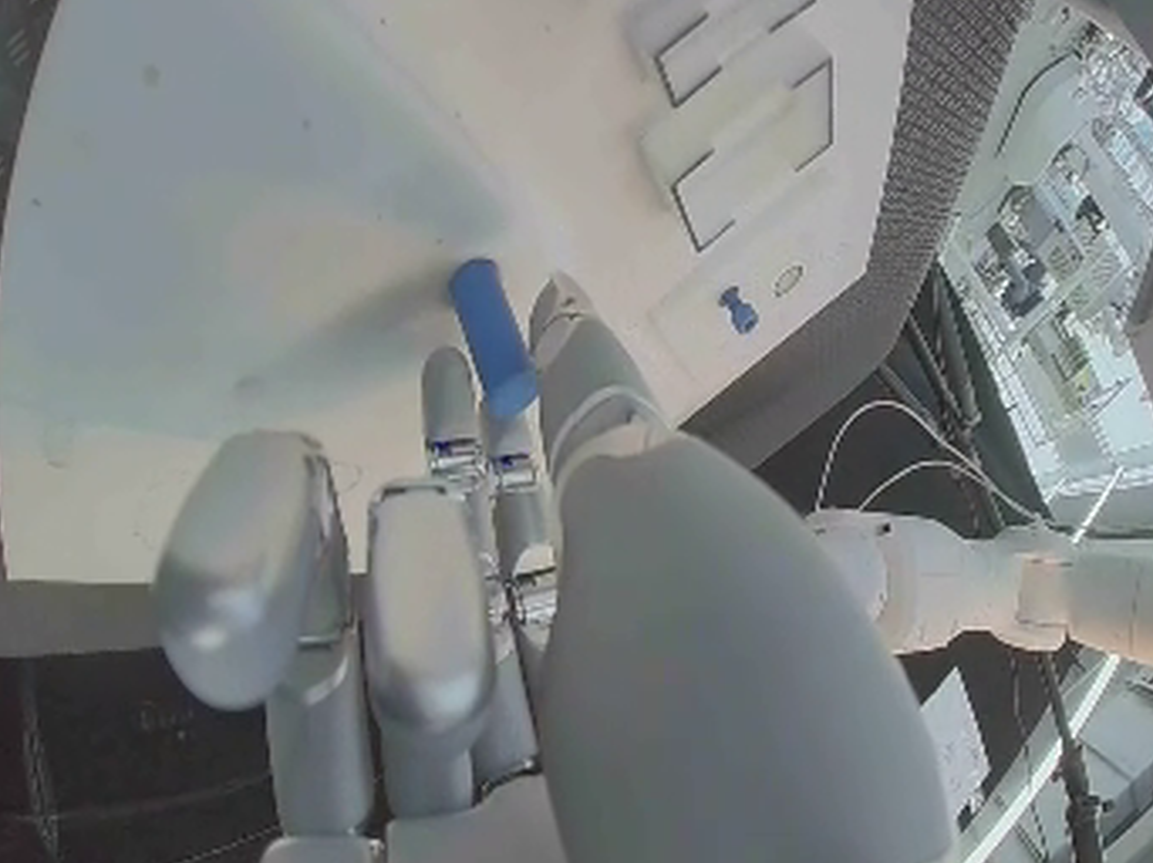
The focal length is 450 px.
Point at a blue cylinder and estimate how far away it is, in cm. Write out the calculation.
Position in the image: (500, 352)
Edges: (469, 261), (518, 412)
Size in pixels = √((518 − 469)² + (412 − 261)²) = 159 px
True size ≈ 4.7 cm
Depth = focal length × true size / size in pixels = 450 × 4.7 / 159 = 13.3 cm
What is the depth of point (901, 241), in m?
0.309
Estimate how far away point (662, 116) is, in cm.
12.8
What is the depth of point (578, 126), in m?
0.121
